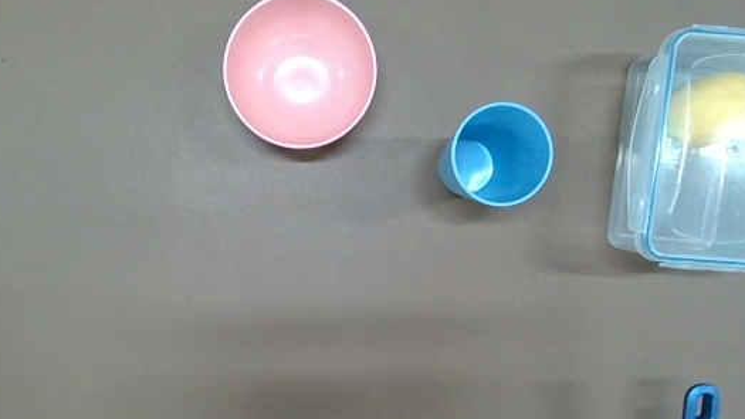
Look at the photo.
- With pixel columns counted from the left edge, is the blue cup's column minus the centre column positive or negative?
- positive
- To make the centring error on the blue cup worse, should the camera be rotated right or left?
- left
